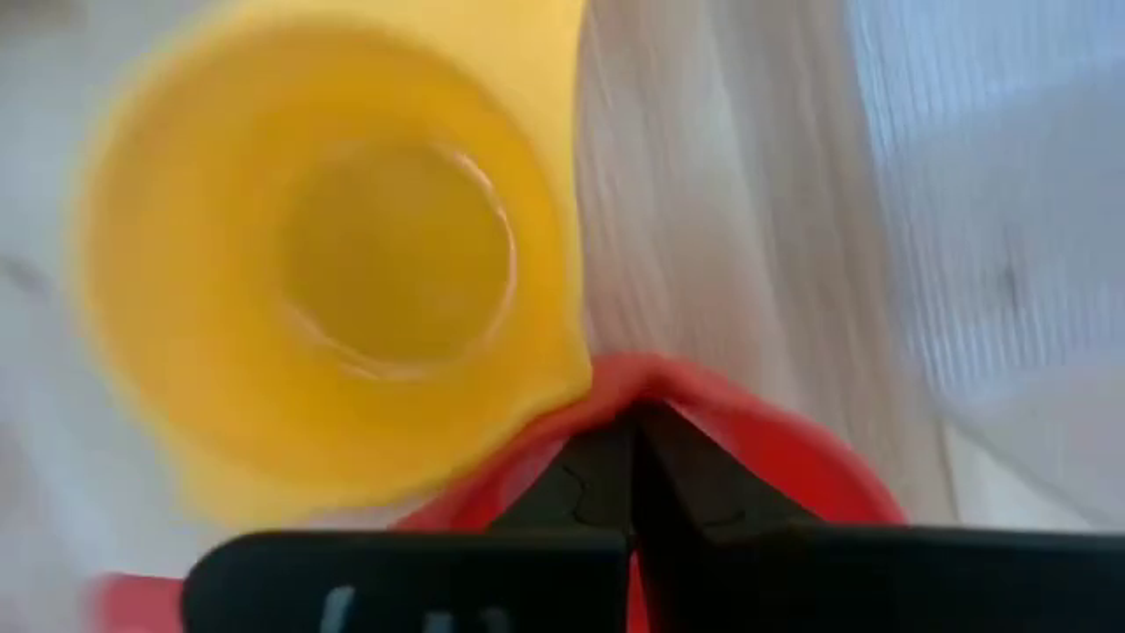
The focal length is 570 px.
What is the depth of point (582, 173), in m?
0.131
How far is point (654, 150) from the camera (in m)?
0.130
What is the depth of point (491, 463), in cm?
13.0
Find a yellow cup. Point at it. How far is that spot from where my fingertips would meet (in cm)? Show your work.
Where the fingertips would meet: at (622, 415), depth ≈ 10.9 cm
Yellow cup: at (334, 247), depth ≈ 13.1 cm
Forward = object depth − fingertip depth = 13.1 − 10.9 = 2.2 cm
Right of the fingertips ≈ -6.4 cm
Down from the fingertips ≈ -3.5 cm
Straight-line distance = √(forward² + right² + down²) = √(2.2² + (-6.4)² + (-3.5)²) = 7.6 cm
